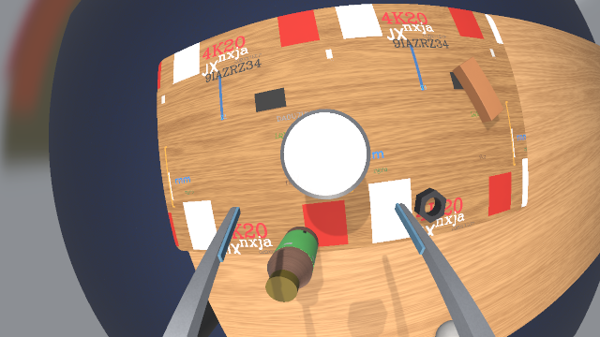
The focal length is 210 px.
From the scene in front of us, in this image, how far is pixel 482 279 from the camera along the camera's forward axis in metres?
0.24

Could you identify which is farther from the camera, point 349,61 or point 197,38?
point 197,38

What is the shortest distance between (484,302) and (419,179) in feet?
1.01

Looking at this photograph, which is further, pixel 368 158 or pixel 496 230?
pixel 496 230

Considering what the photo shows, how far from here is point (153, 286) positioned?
1445 millimetres

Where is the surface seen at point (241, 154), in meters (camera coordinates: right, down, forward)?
(-0.083, -0.019, 0.295)

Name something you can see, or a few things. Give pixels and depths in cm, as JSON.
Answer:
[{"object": "can", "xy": [325, 153], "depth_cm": 16.7}, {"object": "bottle", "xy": [292, 264], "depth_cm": 19.3}, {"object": "block", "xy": [478, 90], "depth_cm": 21.0}, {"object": "ball", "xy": [447, 329], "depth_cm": 22.5}, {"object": "nut", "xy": [437, 206], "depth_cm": 24.6}]

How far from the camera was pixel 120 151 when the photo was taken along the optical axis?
140.5 centimetres

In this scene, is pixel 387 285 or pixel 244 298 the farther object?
pixel 244 298

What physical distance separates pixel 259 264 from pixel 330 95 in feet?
0.87

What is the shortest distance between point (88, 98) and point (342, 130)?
9.548ft

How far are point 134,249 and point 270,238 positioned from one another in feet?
6.47

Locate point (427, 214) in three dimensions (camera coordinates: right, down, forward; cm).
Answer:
(16.5, 6.0, 23.8)

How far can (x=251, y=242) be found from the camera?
301mm

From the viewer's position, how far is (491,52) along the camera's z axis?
0.22 meters

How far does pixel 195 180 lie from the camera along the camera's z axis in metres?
0.31

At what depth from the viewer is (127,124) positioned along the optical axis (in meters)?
1.37

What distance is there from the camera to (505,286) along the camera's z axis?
232mm
